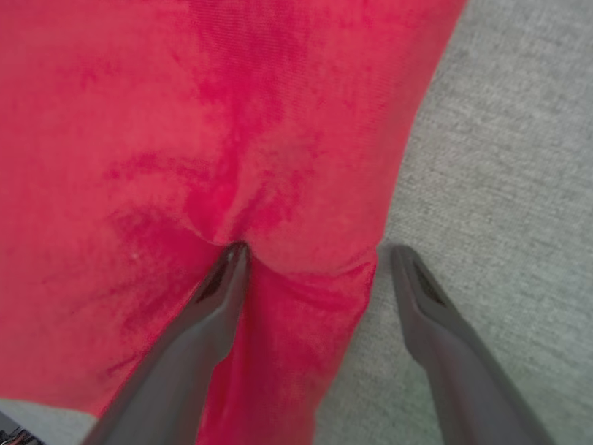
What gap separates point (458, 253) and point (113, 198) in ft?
0.32

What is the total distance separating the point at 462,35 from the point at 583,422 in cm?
10.0

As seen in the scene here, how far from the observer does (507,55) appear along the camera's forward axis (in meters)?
0.08

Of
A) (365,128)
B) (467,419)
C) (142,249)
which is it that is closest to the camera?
(467,419)

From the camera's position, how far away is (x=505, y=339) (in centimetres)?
8.9

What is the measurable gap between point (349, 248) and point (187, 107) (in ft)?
0.19

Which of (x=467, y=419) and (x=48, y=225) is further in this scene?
(x=48, y=225)

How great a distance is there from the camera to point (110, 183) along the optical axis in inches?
4.22

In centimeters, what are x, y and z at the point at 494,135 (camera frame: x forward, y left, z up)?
(8.3, -4.7, 2.1)

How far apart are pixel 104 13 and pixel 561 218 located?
13.3cm

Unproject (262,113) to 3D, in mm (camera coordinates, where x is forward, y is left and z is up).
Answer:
(93, 9, 28)

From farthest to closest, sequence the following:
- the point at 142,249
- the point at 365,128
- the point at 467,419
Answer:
the point at 142,249 > the point at 365,128 > the point at 467,419

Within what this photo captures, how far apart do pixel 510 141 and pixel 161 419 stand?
0.09 meters

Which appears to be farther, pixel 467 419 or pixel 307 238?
pixel 307 238

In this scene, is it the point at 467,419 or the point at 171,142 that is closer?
the point at 467,419

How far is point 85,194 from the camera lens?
0.357 ft

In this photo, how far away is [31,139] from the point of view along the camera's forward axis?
109mm

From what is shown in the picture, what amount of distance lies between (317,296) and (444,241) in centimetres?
3.6

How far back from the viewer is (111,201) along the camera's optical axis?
0.11 metres

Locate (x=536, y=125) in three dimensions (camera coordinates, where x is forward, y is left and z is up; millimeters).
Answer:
(81, -56, 23)

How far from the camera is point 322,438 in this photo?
0.11m

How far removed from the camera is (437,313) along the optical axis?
0.255ft

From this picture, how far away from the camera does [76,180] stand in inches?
4.31
